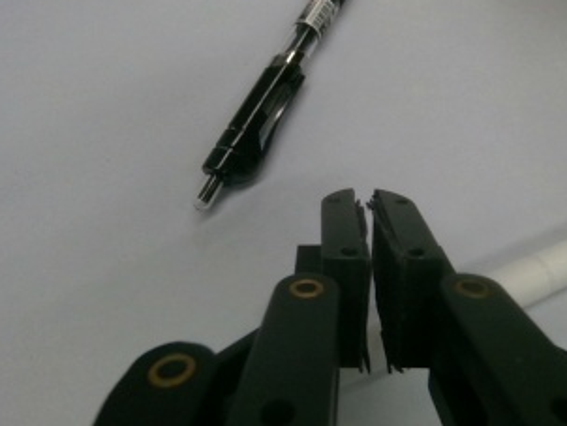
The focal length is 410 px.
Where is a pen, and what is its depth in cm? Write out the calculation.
Position in the image: (275, 92)
Edges: (258, 80), (291, 100)
Size in the image = sqrt((291 - 258)^2 + (100 - 80)^2) = 39 px
True size ≈ 1.3 cm
Depth = focal length * true size / size in the image = 410 * 1.3 / 39 = 13.7 cm
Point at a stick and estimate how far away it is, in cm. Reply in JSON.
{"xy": [547, 263], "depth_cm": 12.8}
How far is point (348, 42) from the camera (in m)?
0.162
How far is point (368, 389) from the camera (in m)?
0.117
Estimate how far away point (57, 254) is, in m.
0.125
